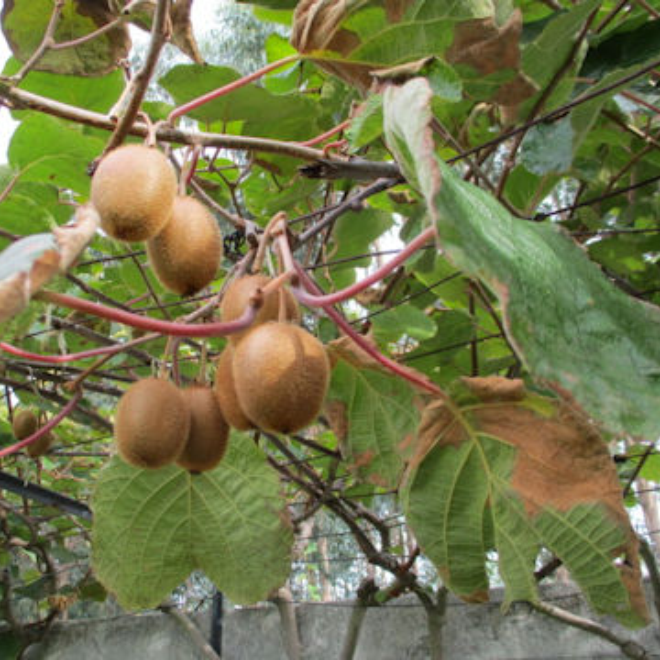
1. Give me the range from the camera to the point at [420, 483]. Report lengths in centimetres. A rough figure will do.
74 centimetres
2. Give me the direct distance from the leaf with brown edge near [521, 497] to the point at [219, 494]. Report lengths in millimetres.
225 millimetres
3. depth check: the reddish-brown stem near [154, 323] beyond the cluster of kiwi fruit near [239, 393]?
nope
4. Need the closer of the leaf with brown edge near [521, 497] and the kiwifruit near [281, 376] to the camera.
the kiwifruit
